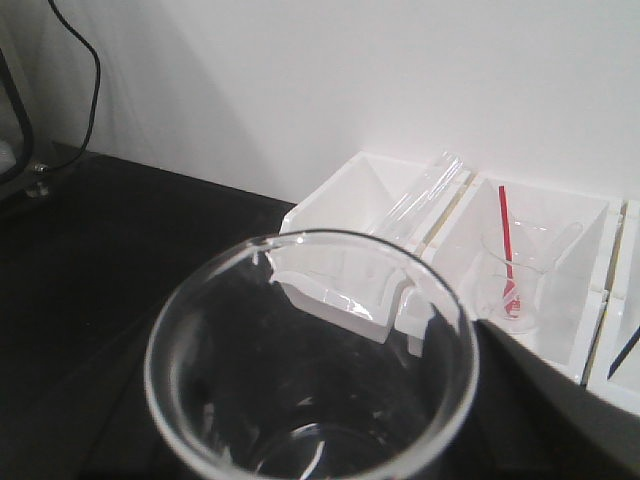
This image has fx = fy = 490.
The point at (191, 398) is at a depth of 9.9 centimeters.
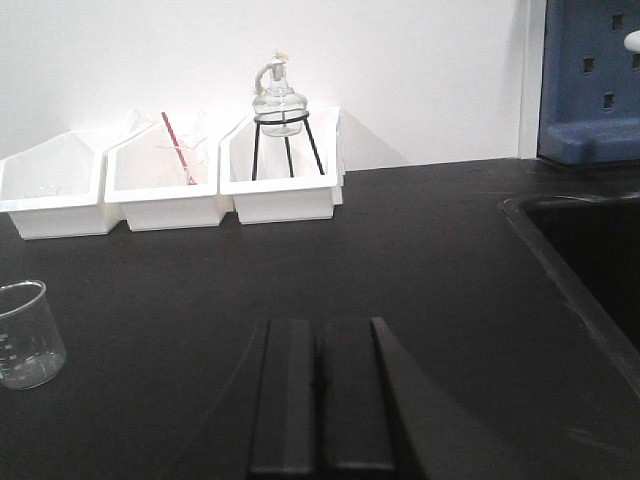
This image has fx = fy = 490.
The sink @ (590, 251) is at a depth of 61.6 centimeters.
